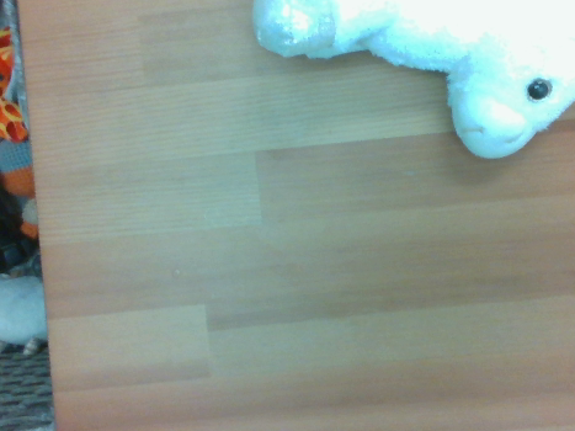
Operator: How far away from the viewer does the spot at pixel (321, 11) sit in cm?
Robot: 35.8 cm
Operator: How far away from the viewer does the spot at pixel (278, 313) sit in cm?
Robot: 45.1 cm
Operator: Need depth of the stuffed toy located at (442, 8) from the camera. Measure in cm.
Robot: 38.5 cm
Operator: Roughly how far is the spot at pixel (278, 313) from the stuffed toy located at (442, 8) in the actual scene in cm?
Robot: 19.9 cm
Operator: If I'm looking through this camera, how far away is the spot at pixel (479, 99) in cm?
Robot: 39.7 cm
